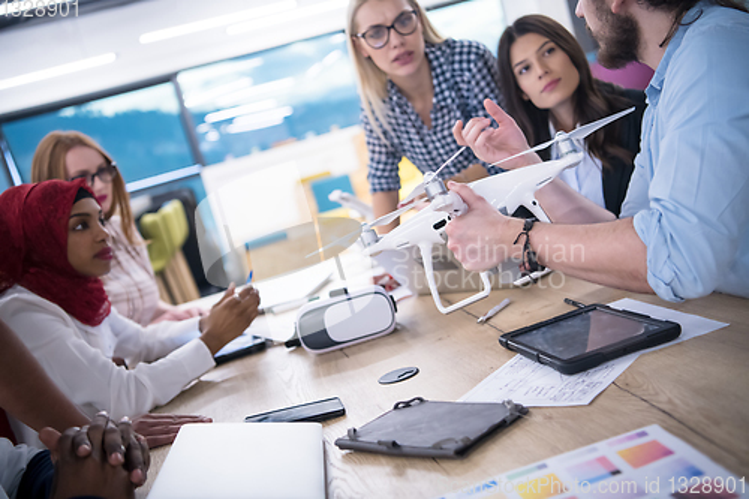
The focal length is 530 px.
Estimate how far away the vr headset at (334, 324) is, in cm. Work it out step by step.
Edge pixels: (285, 341), (396, 310)
Actual size across the view ≈ 28.6 cm
Apparent size = √((396 − 285)² + (341 − 310)²) = 115 px
Depth = focal length × actual size ÷ apparent size = 530 × 28.6 ÷ 115 = 131.8 cm
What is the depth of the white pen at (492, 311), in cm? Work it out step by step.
Edge pixels: (478, 323), (510, 299)
Actual size across the view ≈ 9.2 cm
Apparent size = √((510 − 478)² + (323 − 299)²) = 40 px
Depth = focal length × actual size ÷ apparent size = 530 × 9.2 ÷ 40 = 121.9 cm
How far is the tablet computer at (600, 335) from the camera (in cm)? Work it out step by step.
Edge pixels: (499, 341), (680, 327)
Actual size across the view ≈ 30.2 cm
Apparent size = √((680 − 499)² + (341 − 327)²) = 182 px
Depth = focal length × actual size ÷ apparent size = 530 × 30.2 ÷ 182 = 87.9 cm
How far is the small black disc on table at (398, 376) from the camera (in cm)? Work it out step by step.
Edge pixels: (377, 381), (419, 370)
Actual size across the view ≈ 8.3 cm
Apparent size = √((419 − 377)² + (381 − 370)²) = 43 px
Depth = focal length × actual size ÷ apparent size = 530 × 8.3 ÷ 43 = 102.3 cm
